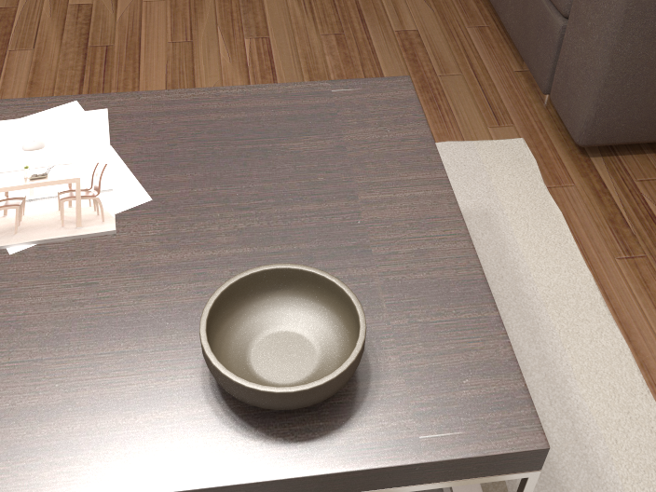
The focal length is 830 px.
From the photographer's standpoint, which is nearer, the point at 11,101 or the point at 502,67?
the point at 11,101

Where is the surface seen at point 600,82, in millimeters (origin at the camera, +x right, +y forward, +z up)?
(713, 2156, 428)

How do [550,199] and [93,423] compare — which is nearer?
[93,423]

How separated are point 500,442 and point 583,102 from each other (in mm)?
1413

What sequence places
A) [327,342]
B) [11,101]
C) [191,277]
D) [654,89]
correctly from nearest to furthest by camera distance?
[327,342]
[191,277]
[11,101]
[654,89]

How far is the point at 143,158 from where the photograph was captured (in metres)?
1.45

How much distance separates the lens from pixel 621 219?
2.20 metres

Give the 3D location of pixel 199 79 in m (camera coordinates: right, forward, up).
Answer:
(-0.40, 2.61, 0.53)

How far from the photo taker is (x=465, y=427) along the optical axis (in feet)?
3.53

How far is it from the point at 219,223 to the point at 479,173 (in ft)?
3.76

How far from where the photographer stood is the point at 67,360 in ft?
3.73

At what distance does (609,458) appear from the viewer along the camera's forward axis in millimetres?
1672

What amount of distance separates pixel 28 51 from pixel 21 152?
1415 mm

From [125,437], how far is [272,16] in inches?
83.7

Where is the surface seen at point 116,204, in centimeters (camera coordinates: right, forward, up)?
(-35, 136, 7)

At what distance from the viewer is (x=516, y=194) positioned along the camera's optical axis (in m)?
2.24

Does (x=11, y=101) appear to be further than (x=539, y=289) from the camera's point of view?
No

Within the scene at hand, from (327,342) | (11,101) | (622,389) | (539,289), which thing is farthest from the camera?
(539,289)

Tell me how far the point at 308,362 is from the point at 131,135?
60 cm

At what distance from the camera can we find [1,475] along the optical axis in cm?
101

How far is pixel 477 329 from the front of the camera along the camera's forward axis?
119 centimetres

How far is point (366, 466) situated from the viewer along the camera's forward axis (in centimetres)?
103

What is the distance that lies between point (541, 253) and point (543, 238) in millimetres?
58
